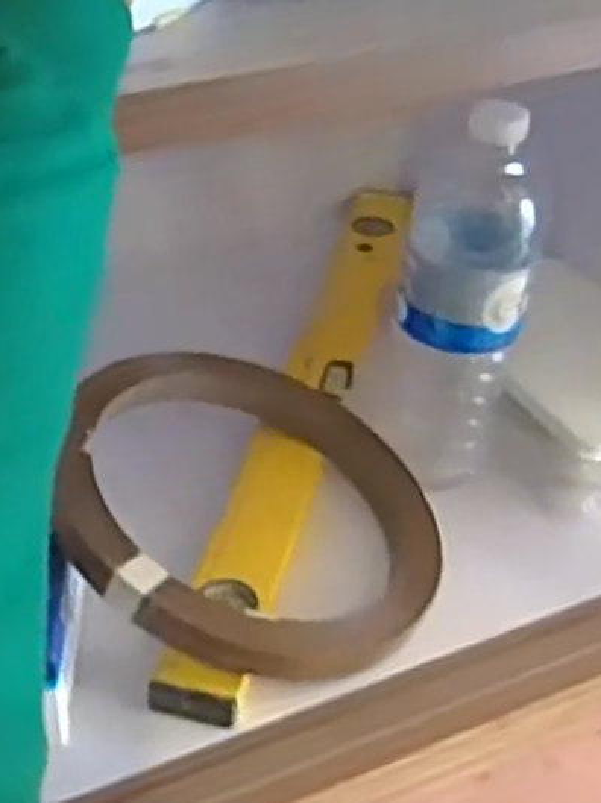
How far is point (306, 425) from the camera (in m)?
0.674
